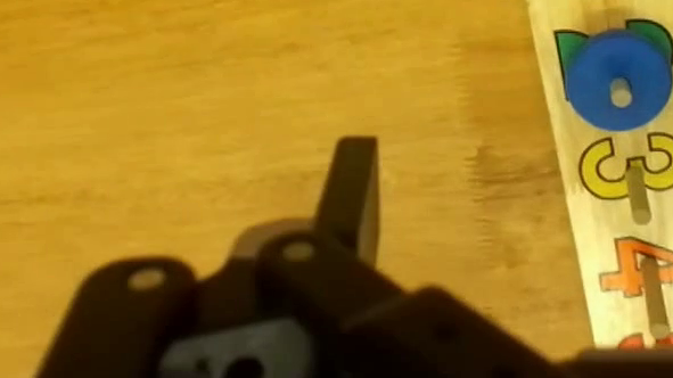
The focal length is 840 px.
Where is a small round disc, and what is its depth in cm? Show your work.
Pixel: (620, 72)
Opposite edges: (583, 118), (655, 45)
Size in the image = sqrt((655 - 583)**2 + (118 - 45)**2) = 103 px
True size ~ 3.7 cm
Distance from the camera = focal length * true size / size in the image = 840 * 3.7 / 103 = 30.2 cm
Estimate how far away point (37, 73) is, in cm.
34.2
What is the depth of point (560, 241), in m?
0.345
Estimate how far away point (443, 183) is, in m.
0.341
